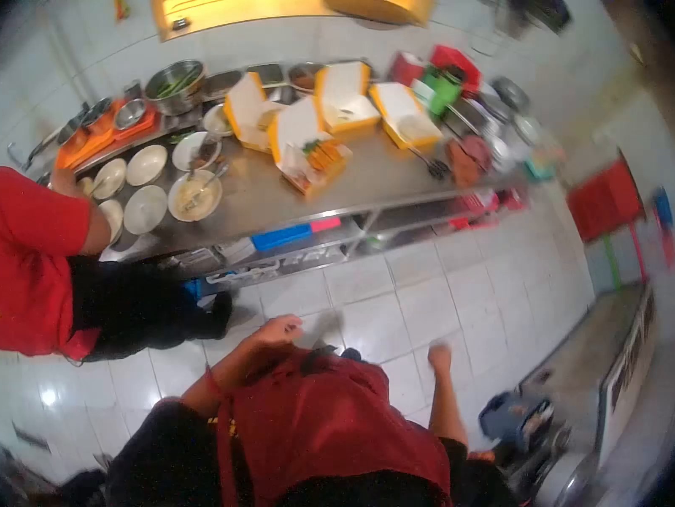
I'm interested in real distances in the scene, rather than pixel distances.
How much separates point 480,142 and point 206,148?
39.72 inches

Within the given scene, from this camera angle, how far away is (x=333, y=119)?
85.9 cm

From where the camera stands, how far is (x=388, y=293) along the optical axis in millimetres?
1553

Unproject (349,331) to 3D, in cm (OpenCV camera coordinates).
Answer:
(7.1, 45.1, 146.2)

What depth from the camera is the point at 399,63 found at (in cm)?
85.7

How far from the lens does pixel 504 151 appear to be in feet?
2.852

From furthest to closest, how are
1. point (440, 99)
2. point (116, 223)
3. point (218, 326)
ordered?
point (218, 326) → point (440, 99) → point (116, 223)

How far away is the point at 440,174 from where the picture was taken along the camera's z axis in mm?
849

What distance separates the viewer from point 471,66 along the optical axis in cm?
83.1

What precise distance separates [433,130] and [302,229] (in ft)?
2.096

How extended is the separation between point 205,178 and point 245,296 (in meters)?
0.893

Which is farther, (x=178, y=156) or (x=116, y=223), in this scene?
(x=178, y=156)

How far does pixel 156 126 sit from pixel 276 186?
0.475 m

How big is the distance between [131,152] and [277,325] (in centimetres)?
72.3

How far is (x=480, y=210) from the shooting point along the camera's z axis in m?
1.215

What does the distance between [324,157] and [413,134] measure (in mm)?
364

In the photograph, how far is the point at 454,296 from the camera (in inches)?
63.99

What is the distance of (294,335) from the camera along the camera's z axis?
623 mm

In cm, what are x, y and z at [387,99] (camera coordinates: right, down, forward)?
(18.8, -56.5, 82.4)

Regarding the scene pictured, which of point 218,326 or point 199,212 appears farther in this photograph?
point 218,326

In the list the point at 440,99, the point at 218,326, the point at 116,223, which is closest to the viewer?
the point at 116,223

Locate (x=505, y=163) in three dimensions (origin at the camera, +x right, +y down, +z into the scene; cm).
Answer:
(72.2, -38.3, 89.8)
